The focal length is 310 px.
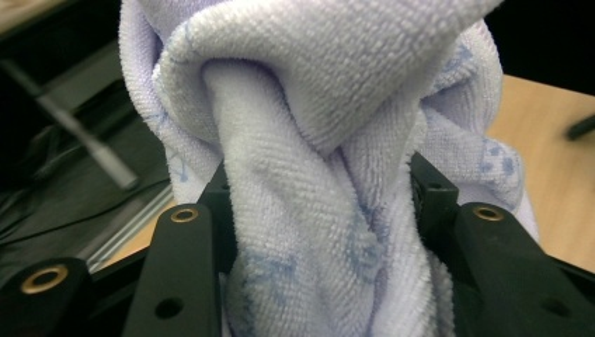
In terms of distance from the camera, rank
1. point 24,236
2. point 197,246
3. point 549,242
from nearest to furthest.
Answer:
point 197,246
point 549,242
point 24,236

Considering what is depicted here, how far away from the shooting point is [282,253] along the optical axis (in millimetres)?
74

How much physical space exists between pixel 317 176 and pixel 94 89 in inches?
67.15

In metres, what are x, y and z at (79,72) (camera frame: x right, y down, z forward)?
(-0.980, -0.433, 1.355)

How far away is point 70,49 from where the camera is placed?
130.0cm

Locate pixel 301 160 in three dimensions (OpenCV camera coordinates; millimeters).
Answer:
(1, -2, 77)

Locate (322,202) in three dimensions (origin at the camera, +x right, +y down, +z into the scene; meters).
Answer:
(0.006, 0.008, 0.076)

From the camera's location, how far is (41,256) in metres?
1.276

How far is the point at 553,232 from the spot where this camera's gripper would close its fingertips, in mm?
363

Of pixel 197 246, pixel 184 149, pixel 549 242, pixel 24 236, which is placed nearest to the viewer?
pixel 197 246

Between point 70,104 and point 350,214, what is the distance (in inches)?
67.24

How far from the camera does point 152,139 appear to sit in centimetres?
160.3

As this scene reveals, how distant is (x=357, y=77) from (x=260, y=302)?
5.7 cm

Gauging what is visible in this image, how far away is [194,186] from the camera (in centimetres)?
11.9

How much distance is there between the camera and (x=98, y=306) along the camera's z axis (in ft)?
0.205

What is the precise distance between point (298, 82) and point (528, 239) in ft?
0.199

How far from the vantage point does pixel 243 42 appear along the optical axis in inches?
2.79

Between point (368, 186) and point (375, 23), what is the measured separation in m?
0.040

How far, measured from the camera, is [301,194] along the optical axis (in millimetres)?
76

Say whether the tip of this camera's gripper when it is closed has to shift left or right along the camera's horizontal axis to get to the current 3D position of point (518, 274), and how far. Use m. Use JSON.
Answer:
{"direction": "right", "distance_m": 0.030}

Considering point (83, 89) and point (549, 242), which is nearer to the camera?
point (549, 242)

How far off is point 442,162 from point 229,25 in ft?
0.295

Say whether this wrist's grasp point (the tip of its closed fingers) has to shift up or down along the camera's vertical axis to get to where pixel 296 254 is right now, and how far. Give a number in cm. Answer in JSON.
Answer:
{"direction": "down", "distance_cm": 1.9}

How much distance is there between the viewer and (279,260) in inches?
2.90

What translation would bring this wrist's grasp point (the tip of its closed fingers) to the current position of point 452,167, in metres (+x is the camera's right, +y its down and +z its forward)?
(0.049, -0.002, 0.004)

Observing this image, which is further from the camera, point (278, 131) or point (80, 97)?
point (80, 97)

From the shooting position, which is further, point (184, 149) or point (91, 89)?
point (91, 89)
